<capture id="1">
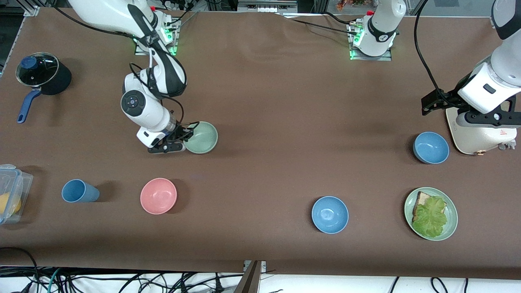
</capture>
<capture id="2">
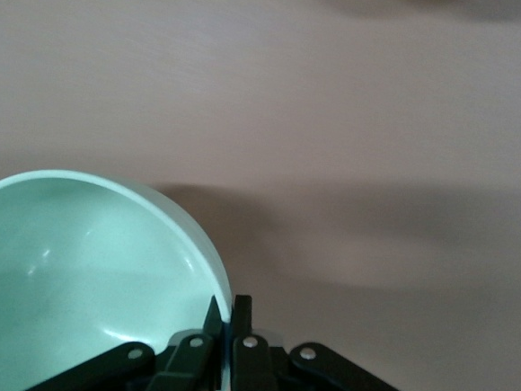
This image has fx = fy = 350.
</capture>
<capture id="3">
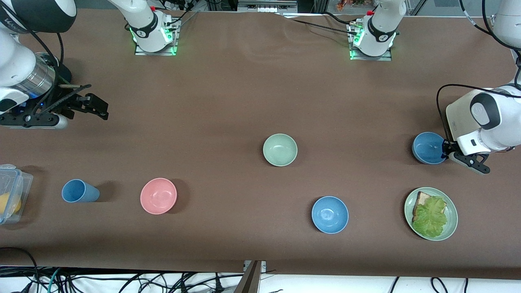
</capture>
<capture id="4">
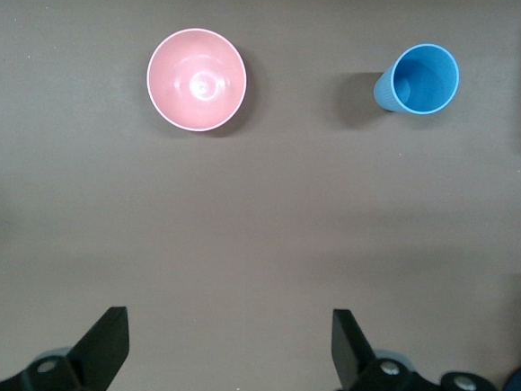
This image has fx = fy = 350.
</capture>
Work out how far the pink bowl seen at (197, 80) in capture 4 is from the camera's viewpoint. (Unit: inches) 19.9 inches.
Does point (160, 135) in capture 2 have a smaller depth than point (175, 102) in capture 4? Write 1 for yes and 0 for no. 1
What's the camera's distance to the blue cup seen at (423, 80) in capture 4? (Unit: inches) 18.9 inches.
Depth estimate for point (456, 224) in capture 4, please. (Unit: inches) 21.6 inches.
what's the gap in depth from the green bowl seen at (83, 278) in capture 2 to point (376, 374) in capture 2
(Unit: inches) 1.4 inches.
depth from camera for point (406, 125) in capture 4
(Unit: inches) 20.8 inches.
